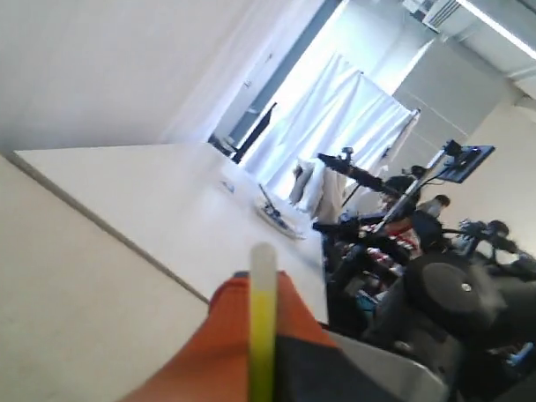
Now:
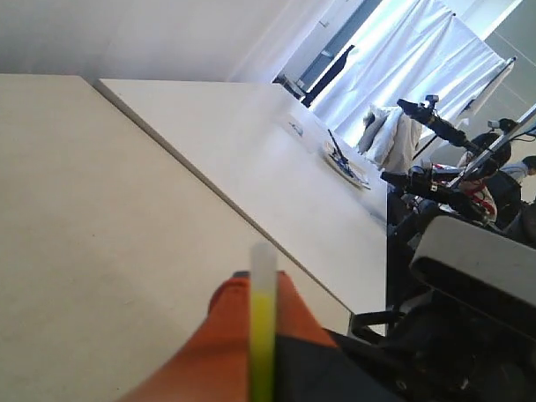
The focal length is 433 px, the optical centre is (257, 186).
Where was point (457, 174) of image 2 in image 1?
[382, 218]
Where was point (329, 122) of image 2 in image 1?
[260, 177]
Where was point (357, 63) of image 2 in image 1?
[282, 119]
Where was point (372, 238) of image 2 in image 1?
[309, 289]
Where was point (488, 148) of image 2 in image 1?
[405, 193]
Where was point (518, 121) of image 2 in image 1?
[427, 167]
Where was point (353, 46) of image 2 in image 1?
[276, 103]
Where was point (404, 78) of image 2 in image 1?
[325, 132]
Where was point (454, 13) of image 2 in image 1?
[362, 72]
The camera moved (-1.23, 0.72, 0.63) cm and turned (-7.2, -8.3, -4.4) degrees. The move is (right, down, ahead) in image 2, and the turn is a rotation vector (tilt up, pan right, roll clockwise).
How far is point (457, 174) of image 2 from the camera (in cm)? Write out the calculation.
In image 1: (382, 218)
Lens distortion: small
Corrected for the turn = (382, 218) rotated by (7.2, 8.3, 4.4) degrees = (452, 176)
Parallax in x = 452 - 457 = -5 px, too small to triangulate
Depth ≈ 152.2 cm
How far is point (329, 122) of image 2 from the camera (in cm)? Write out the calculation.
In image 1: (260, 177)
Lens distortion: small
Corrected for the turn = (260, 177) rotated by (7.2, 8.3, 4.4) degrees = (326, 124)
Parallax in x = 326 - 329 = -3 px, too small to triangulate
Depth ≈ 347.7 cm
